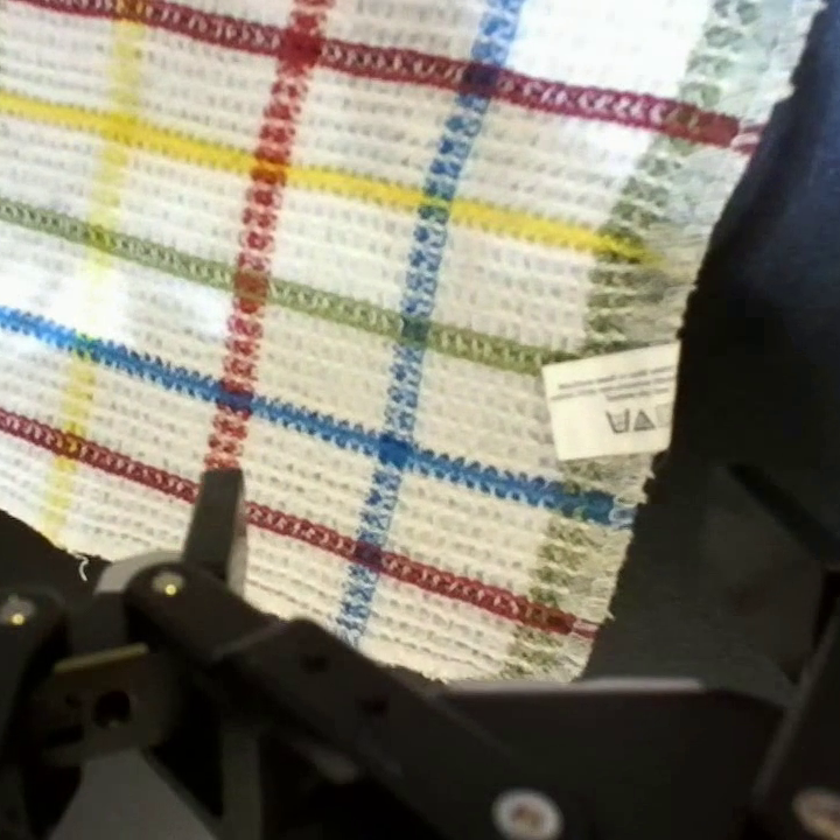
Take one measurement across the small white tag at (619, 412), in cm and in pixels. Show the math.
Physical size ≈ 2.2 cm
Opposite edges: (610, 354), (627, 453)
Size in pixels = sqrt((627 - 610)^2 + (453 - 354)^2) = 100 px
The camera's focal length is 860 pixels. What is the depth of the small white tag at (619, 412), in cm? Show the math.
Depth = focal length * physical size / size in pixels = 860 * 2.2 / 100 = 18.9 cm
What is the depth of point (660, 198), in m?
0.179
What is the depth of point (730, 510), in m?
0.152
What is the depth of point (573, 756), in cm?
8.6
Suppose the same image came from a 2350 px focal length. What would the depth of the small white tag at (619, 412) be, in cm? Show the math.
Depth = focal length * physical size / size in pixels = 2350 * 2.2 / 100 = 51.7 cm
